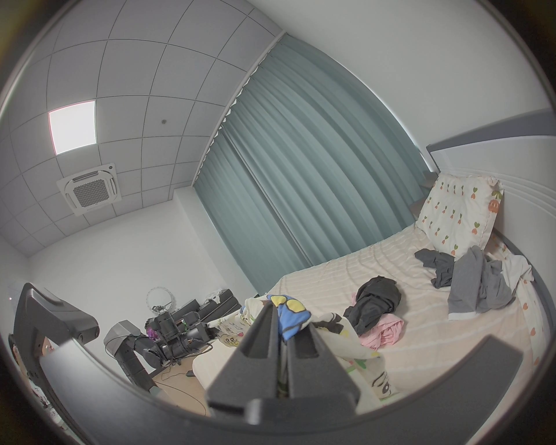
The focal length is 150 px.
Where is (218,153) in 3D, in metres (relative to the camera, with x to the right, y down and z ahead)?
(-1.018, -1.181, 2.332)

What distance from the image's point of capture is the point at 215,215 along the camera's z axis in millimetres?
2951

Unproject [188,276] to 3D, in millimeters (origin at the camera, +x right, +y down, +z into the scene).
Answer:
(-1756, 1046, 2571)

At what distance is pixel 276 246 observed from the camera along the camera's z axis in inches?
86.99

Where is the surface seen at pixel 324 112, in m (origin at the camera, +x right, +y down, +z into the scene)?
(0.476, -1.120, 1.268)

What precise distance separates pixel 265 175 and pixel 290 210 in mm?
565

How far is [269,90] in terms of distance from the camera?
1470 mm

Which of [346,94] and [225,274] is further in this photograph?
[225,274]

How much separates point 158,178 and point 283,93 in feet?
8.122

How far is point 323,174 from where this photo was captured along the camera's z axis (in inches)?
59.33

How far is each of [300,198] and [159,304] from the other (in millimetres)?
2957

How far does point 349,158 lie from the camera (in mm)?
1305

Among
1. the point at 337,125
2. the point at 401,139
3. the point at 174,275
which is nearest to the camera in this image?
the point at 401,139

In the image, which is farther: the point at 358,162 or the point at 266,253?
the point at 266,253

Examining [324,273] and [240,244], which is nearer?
[324,273]

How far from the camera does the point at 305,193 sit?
169.4 centimetres

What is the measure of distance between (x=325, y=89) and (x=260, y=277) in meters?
2.976

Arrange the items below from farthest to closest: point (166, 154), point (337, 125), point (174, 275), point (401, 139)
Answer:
point (174, 275) > point (166, 154) > point (337, 125) > point (401, 139)

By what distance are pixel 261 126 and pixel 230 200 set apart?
1.322 metres

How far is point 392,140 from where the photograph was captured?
3.441 ft

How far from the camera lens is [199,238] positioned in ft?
9.226

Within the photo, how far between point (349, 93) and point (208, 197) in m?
2.877

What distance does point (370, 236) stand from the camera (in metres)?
1.423
